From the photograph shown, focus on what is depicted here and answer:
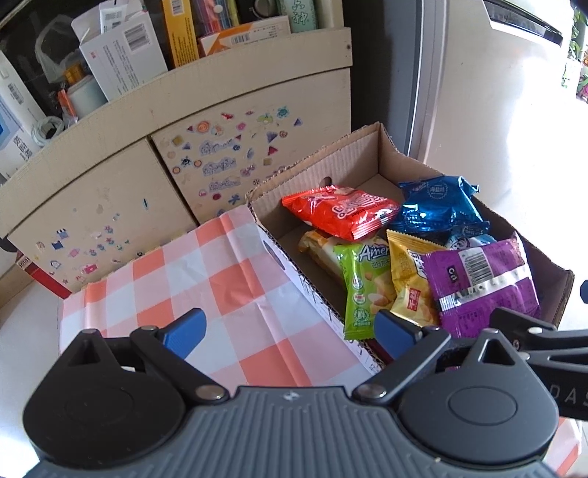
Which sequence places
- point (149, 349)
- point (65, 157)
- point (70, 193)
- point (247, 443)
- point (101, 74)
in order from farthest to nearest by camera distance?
point (70, 193) → point (65, 157) → point (101, 74) → point (149, 349) → point (247, 443)

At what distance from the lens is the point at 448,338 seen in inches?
3.20

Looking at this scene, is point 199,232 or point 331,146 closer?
point 331,146

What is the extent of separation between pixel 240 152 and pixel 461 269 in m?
0.283

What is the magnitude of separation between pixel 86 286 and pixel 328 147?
16.34 inches

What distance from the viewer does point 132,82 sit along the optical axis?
0.702 ft

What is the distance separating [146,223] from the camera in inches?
13.39

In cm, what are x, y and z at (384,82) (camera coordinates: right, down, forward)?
(14.6, -25.8, 35.6)

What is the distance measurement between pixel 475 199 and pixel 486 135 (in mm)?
239

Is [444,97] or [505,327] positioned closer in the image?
[505,327]

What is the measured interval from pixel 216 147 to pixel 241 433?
32.0cm

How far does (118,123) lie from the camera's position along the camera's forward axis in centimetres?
23.0

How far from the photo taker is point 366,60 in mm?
354

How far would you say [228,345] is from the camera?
26.2 centimetres

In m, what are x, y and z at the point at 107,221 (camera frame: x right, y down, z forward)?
(-0.244, -0.034, 0.306)

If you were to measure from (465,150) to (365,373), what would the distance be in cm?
38.0

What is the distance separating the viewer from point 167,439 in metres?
0.041

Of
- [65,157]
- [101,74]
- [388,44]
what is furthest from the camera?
[388,44]

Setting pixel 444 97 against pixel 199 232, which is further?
pixel 199 232

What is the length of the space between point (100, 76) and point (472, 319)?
388mm

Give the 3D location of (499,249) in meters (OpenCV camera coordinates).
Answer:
(0.157, 0.002, 0.162)

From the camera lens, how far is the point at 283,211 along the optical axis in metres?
0.293

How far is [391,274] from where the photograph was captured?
0.204 metres
